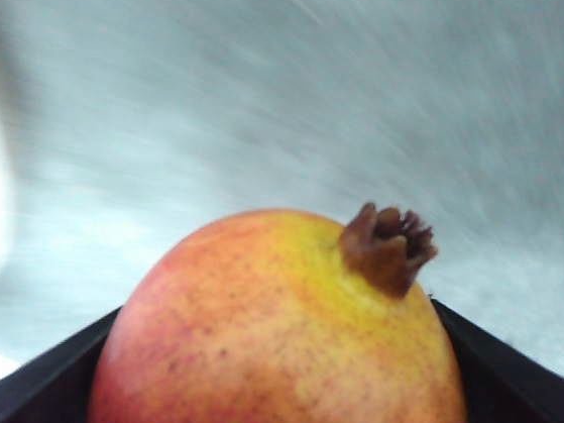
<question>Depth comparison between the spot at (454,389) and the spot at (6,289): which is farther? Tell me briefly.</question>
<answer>That would be the spot at (6,289).</answer>
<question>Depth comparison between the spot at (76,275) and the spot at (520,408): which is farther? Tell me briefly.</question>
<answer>That would be the spot at (76,275).</answer>
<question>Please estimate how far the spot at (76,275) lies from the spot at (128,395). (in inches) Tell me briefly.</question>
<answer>It comes to 5.7 inches.</answer>
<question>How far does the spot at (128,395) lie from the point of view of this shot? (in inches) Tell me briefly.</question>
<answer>That's 2.9 inches.</answer>
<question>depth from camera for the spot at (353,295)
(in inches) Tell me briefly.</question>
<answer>Roughly 3.1 inches from the viewpoint.</answer>
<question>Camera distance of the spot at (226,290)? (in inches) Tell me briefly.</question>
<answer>Looks like 3.1 inches.</answer>
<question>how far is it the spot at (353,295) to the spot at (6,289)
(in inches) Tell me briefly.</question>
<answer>Approximately 8.0 inches.</answer>
